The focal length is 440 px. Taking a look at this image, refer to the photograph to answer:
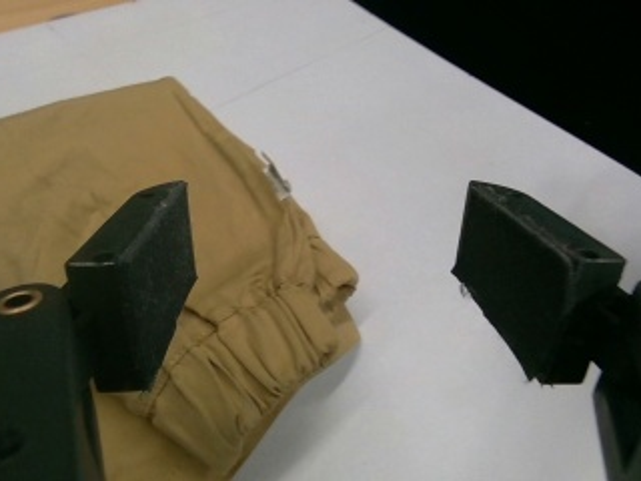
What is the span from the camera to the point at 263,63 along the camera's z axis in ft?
1.195

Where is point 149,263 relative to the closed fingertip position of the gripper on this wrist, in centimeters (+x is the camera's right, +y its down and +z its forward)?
(-3.3, 0.9, -2.7)

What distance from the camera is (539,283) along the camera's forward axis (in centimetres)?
8.3

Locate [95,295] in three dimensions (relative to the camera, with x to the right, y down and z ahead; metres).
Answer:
(-0.038, 0.009, 0.072)

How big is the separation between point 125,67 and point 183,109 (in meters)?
0.086

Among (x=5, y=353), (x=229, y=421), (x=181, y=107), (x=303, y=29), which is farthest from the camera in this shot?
(x=303, y=29)

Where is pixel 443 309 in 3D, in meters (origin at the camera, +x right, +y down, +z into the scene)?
(0.072, 0.041, 0.257)

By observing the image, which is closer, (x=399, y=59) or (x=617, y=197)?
(x=617, y=197)

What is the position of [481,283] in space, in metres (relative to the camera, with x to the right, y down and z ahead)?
(0.037, 0.010, 0.101)

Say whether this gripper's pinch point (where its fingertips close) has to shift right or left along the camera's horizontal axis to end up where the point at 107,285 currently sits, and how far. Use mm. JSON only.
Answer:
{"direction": "left", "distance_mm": 37}

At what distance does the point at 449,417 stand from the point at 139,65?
318 mm

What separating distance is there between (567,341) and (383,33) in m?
0.422

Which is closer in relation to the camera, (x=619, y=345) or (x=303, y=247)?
(x=619, y=345)

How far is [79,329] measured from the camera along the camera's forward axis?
0.226ft

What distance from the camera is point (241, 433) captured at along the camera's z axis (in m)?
0.152

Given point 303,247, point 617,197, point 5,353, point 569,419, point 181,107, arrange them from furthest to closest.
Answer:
1. point 617,197
2. point 181,107
3. point 569,419
4. point 303,247
5. point 5,353

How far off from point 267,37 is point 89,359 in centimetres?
37.9

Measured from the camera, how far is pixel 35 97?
0.280m

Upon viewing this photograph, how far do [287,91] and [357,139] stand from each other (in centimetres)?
7.2

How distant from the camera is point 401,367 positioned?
0.749 ft

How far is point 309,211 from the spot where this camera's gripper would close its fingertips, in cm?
17.1

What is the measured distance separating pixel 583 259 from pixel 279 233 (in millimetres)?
154

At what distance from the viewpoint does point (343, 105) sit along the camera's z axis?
35.6 cm

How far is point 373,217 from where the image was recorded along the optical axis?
289 mm

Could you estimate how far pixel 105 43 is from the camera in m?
0.331

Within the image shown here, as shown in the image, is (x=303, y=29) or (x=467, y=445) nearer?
(x=467, y=445)

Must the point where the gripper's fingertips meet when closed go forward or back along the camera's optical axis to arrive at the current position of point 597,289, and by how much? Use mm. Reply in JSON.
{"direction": "back", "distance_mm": 32}
